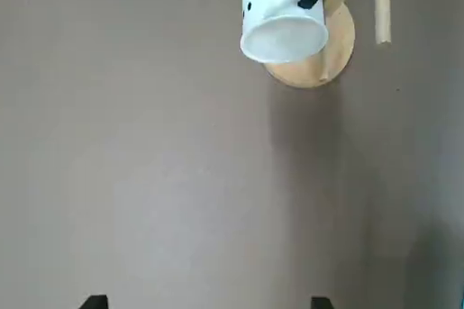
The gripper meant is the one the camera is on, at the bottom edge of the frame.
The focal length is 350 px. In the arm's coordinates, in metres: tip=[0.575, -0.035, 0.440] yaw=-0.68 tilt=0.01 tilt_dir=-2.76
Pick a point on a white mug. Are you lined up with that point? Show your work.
White mug: at (284, 32)
Where the gripper would land: (231, 182)
Offset right in the picture ≈ 0.061 m
Offset up in the picture ≈ 0.184 m
Picture right, in the arm's axes = (cos(yaw), sin(yaw)) = (cos(-0.68), sin(-0.68)) = (0.778, -0.629)
Picture up, in the arm's axes = (-sin(yaw), cos(yaw)) = (0.629, 0.778)
Move = offset right · picture right + offset up · picture up = 0.061 · (0.778, -0.629) + 0.184 · (0.629, 0.778) = (0.163, 0.105) m
Goal = tip + move = (0.575, -0.035) + (0.163, 0.105) = (0.738, 0.070) m
Length of the move = √(0.163² + 0.105²) = 0.194 m
Lined up (within 0.02 m)? 0.194 ≥ 0.02, so no
